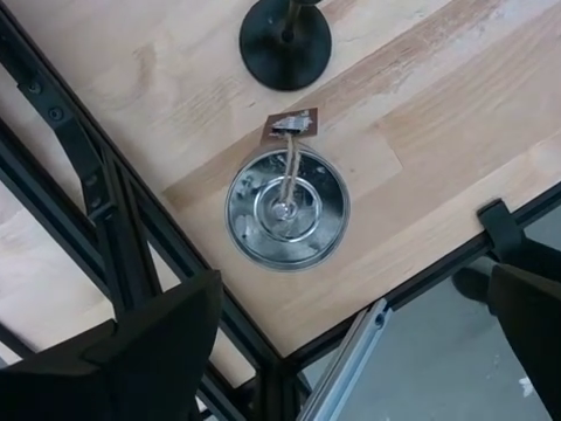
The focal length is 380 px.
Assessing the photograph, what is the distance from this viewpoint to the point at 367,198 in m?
0.32

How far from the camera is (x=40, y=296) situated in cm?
33.3

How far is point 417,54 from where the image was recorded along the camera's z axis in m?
0.29

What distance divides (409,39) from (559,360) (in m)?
0.27

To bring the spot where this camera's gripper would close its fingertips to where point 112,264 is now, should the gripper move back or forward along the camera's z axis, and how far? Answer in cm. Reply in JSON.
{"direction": "forward", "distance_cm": 12.5}

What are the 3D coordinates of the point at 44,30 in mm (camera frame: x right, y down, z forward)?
(-166, -128, 286)

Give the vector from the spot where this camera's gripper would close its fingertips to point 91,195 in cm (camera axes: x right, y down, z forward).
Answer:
(-14.1, -2.9, 14.6)

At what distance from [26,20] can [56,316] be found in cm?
23.0

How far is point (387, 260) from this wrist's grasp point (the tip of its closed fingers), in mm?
235

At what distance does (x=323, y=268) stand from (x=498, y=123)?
0.19 metres

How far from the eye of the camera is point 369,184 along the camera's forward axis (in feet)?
1.03

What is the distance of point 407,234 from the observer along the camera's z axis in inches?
12.77

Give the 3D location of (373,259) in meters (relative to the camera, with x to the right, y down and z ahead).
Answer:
(0.083, 0.043, 0.329)

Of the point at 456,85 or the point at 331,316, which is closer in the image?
the point at 456,85

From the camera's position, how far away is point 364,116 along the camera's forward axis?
0.986 ft

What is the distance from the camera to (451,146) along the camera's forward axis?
307 mm

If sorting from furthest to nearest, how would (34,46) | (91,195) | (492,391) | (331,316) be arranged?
(492,391), (331,316), (34,46), (91,195)

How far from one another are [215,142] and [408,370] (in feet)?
3.95

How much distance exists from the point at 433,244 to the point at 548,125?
0.468 ft

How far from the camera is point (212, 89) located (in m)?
0.30

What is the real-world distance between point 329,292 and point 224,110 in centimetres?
17.8

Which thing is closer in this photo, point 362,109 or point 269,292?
point 362,109

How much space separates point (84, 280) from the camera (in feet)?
1.08

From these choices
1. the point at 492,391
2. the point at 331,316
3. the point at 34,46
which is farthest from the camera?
the point at 492,391

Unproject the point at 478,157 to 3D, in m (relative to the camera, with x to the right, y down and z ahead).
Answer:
(0.170, -0.046, 0.308)

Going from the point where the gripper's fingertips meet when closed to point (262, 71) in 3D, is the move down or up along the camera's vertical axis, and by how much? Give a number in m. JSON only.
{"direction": "up", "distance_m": 0.124}

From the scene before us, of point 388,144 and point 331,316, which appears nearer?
point 388,144
